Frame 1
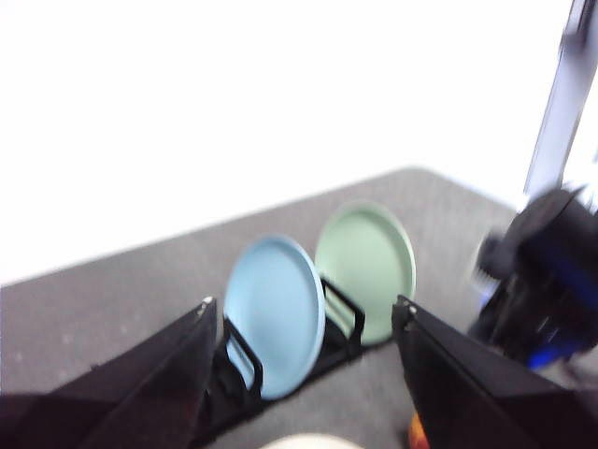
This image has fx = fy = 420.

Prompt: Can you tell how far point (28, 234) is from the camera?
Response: Around 75.1 centimetres.

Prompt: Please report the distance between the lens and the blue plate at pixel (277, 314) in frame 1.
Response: Around 57.8 centimetres.

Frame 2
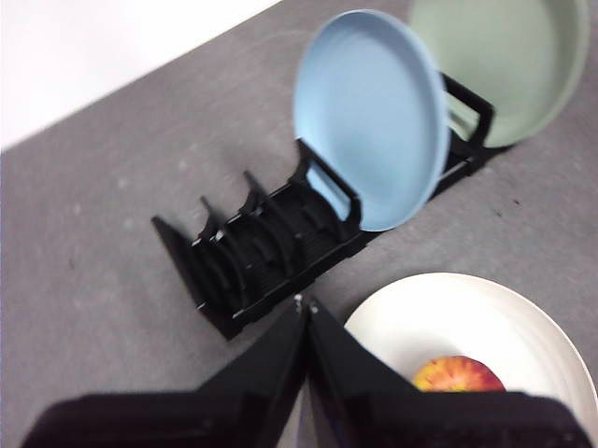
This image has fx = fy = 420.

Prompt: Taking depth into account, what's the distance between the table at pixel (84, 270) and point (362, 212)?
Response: Around 32.5 centimetres.

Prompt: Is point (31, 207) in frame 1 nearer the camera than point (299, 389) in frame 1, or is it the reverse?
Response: Point (299, 389) in frame 1.

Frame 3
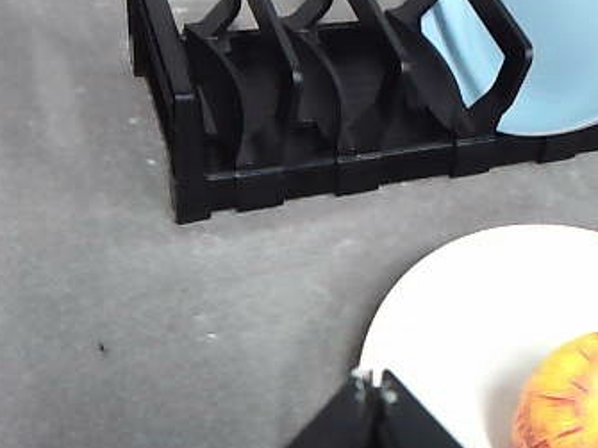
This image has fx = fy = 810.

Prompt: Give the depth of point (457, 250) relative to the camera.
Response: Around 36.6 centimetres.

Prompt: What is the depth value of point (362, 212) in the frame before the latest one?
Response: Around 43.3 centimetres.

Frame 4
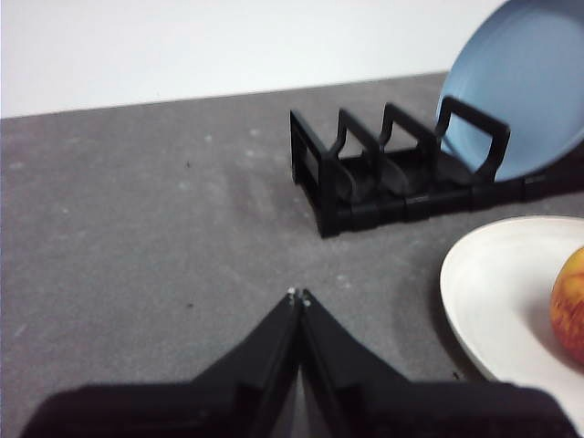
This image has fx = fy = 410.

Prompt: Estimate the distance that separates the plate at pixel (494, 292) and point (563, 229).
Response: Around 8.7 centimetres.

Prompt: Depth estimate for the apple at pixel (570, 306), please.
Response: Around 22.4 centimetres.

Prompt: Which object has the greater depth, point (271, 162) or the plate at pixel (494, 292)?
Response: Point (271, 162).

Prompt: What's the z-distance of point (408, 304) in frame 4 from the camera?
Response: Around 29.5 centimetres.

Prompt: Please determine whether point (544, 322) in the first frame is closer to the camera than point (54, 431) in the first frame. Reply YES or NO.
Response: NO.

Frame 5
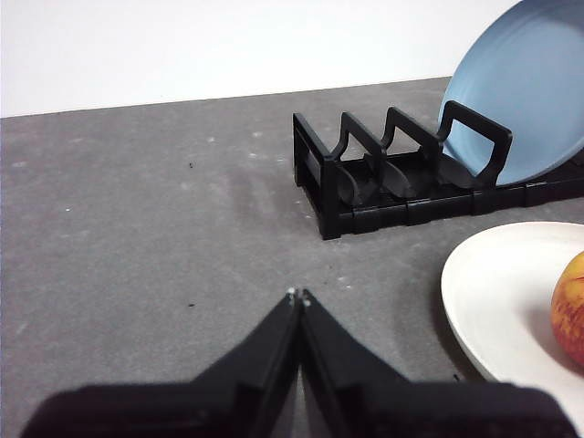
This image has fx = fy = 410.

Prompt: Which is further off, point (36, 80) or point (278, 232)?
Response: Point (36, 80).

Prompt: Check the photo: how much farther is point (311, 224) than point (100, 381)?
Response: Around 14.1 centimetres.

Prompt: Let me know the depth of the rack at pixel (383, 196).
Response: Around 39.1 centimetres.

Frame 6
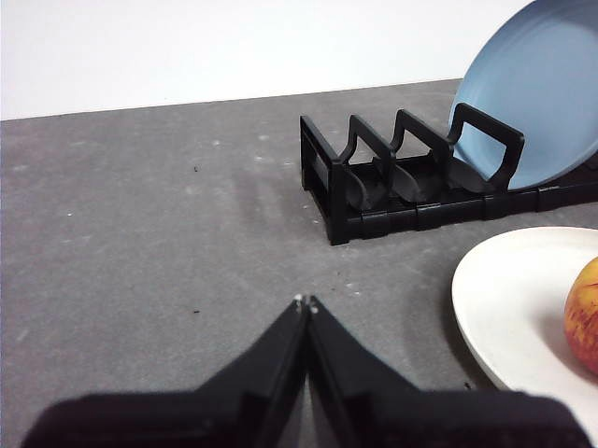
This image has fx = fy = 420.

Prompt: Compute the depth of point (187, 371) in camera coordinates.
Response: Around 25.7 centimetres.

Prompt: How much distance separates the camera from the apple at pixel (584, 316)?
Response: Around 22.5 centimetres.

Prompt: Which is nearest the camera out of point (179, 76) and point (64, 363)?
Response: Point (64, 363).

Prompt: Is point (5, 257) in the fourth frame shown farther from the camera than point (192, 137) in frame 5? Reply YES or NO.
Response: NO.

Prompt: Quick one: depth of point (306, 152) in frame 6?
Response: Around 42.9 centimetres.

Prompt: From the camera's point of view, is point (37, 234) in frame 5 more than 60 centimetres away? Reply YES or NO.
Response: NO.

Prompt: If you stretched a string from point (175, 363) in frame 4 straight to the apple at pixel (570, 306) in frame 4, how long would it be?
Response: Around 22.9 centimetres.

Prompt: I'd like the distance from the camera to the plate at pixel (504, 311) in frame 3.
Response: Around 37.0 centimetres.

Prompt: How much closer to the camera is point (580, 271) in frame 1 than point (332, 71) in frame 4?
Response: 42.7 centimetres.

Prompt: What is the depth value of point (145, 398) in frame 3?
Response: Around 33.1 centimetres.

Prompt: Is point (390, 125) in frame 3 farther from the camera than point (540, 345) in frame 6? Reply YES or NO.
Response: YES.

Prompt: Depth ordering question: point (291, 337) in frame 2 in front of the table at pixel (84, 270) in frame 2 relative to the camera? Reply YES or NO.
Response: YES.

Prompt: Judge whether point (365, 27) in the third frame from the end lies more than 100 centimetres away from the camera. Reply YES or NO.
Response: NO.

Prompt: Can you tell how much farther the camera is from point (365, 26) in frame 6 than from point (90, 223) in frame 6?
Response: Around 33.0 centimetres.

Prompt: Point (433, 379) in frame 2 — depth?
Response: Around 30.2 centimetres.

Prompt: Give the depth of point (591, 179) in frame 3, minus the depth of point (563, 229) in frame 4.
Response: 11.7 centimetres.

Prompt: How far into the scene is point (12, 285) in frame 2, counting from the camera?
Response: Around 49.6 centimetres.

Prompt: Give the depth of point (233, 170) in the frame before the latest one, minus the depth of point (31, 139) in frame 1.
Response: -20.1 centimetres.

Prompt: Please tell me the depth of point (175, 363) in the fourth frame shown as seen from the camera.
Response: Around 25.8 centimetres.

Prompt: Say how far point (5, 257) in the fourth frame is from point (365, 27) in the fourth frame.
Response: Around 65.4 centimetres.

